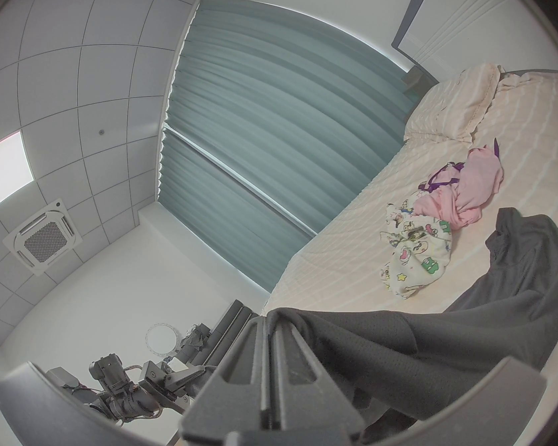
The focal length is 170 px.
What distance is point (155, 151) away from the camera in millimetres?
2193

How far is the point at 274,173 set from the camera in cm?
183.2

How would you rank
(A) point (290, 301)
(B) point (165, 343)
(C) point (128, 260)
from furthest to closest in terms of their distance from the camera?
(C) point (128, 260), (B) point (165, 343), (A) point (290, 301)

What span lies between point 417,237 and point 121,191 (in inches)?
127.64

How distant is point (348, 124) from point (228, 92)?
4.077ft

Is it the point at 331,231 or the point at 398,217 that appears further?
the point at 331,231

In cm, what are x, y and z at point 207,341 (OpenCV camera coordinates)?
(-96.2, 163.8, 195.6)

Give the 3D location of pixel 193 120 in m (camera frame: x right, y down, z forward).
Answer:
(-1.048, -1.292, 1.819)

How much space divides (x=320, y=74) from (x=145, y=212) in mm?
3385

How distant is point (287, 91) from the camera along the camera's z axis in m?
1.353

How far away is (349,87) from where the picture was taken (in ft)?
3.883

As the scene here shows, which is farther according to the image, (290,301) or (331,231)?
(331,231)

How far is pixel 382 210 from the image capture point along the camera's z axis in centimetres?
78.3

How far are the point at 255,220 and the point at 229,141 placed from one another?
1.035m

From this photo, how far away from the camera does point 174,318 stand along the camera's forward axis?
2.189 metres

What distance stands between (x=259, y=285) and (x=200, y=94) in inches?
118.89

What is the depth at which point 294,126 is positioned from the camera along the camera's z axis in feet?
4.950

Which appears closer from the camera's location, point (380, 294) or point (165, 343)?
point (380, 294)

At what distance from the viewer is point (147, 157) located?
212.9cm

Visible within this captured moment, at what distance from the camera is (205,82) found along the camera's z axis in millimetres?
1515

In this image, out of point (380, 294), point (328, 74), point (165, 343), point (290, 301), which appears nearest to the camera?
point (380, 294)

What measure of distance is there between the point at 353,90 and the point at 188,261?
3142 mm

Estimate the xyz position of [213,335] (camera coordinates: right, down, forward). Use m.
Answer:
(-0.900, 1.589, 2.058)
